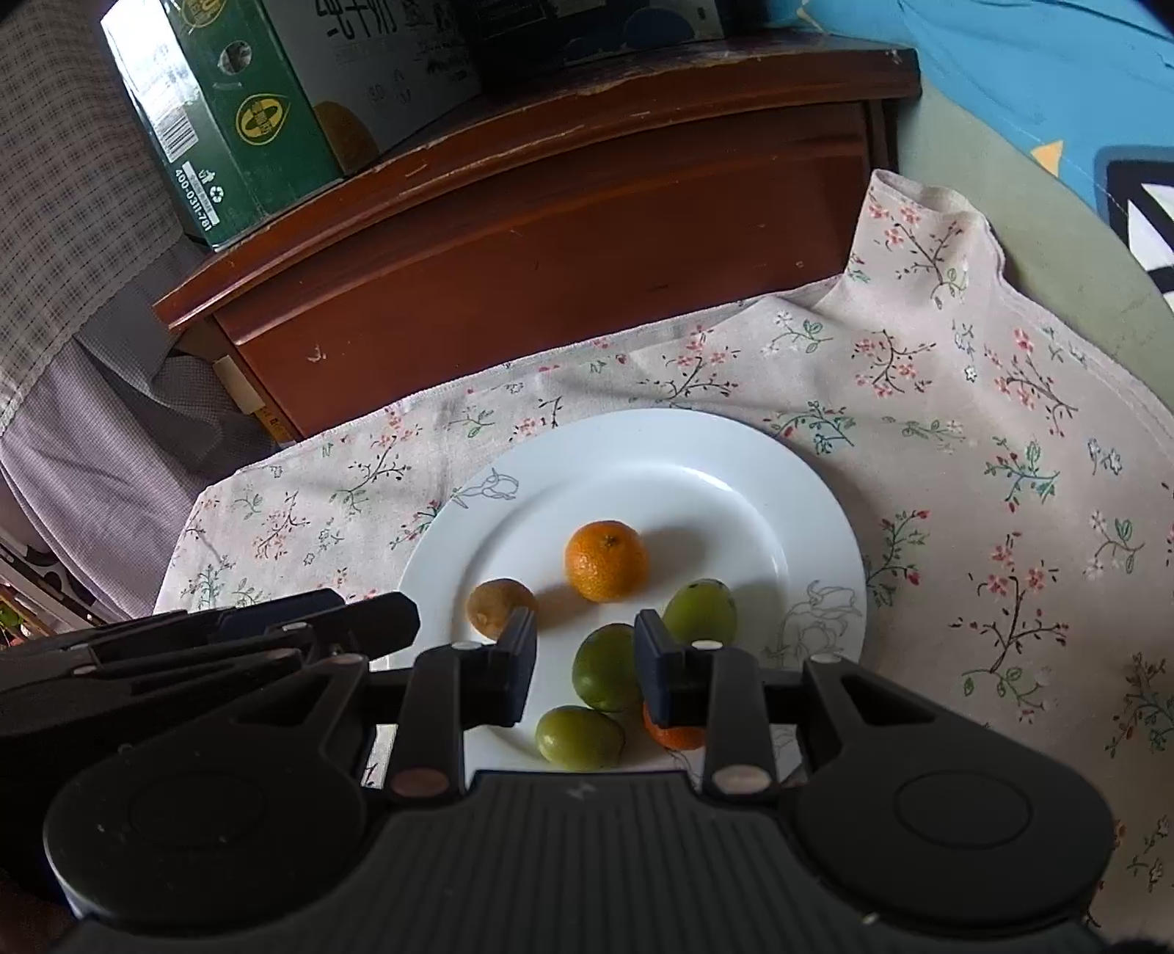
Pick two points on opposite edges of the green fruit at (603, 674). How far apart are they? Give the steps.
Physical span ~ 3.0 cm
Edge pixels: (599, 627), (608, 713)
Span in pixels = sqrt((608 - 599)**2 + (713 - 627)**2) = 86 px
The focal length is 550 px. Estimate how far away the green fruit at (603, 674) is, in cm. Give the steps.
Depth = focal length * physical span / span in pixels = 550 * 3.0 / 86 = 19.2 cm
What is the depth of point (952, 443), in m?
0.215
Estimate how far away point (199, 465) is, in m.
0.499
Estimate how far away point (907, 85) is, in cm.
18.8
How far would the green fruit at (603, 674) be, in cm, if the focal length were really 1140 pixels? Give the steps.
Depth = focal length * physical span / span in pixels = 1140 * 3.0 / 86 = 39.8 cm
